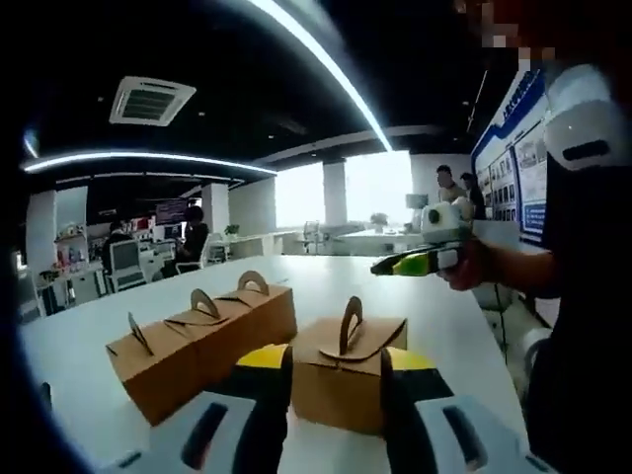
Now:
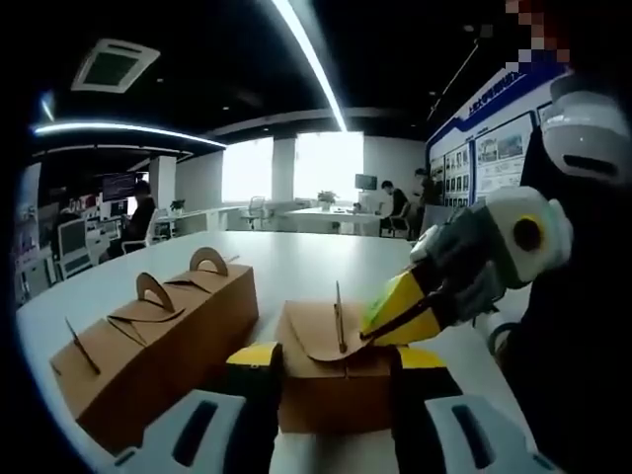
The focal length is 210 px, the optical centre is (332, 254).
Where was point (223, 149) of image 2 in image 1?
[274, 176]
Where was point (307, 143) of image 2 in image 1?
[355, 166]
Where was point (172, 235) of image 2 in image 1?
[227, 258]
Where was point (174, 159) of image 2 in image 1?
[226, 186]
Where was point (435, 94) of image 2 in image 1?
[469, 103]
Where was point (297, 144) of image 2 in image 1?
[346, 168]
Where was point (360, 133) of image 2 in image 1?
[406, 152]
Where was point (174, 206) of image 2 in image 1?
[228, 231]
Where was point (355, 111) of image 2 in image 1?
[396, 130]
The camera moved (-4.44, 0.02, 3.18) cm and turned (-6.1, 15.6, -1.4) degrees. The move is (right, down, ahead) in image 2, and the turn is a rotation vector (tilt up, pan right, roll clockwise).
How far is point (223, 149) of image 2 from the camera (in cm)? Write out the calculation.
Match in image 1: (274, 176)
Lens distortion: too large to triangulate
Estimated depth ≈ 444.6 cm
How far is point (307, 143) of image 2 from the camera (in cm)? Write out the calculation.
Match in image 1: (355, 166)
Lens distortion: too large to triangulate
Estimated depth ≈ 431.1 cm
